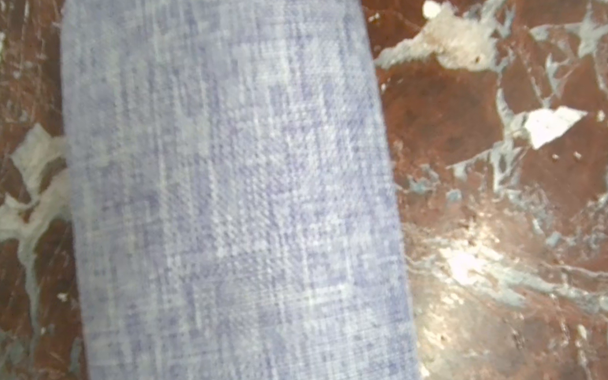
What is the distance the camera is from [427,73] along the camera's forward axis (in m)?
0.115

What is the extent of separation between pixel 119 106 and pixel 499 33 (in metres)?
0.103

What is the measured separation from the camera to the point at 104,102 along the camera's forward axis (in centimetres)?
6.8

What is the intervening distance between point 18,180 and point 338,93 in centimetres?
8.5

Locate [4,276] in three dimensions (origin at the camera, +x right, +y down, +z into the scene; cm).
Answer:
(-7.8, 2.1, 9.1)

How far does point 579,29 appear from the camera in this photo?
0.401 feet

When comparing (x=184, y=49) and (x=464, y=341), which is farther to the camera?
(x=464, y=341)

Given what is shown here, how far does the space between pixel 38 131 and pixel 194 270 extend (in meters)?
0.069

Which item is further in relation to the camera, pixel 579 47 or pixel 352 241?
pixel 579 47

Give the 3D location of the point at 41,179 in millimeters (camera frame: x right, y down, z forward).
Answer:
(-69, -3, 97)

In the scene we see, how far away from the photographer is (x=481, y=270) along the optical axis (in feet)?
0.353

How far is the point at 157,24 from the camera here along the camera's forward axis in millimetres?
70

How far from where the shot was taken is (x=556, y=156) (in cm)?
11.5

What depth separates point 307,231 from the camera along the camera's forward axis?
0.065 metres

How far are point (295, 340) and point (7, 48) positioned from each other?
0.344ft

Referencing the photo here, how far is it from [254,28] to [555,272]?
97mm

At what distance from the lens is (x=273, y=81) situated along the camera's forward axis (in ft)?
0.228

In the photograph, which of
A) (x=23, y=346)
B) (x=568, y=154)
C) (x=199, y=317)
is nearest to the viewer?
(x=199, y=317)

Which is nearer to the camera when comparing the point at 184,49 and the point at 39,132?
the point at 184,49

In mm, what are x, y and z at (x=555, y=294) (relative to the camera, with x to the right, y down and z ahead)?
(66, 27, 109)

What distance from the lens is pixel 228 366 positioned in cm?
6.0

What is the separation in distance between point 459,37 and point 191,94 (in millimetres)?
82

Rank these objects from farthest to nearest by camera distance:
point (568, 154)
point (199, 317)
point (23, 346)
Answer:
point (568, 154)
point (23, 346)
point (199, 317)
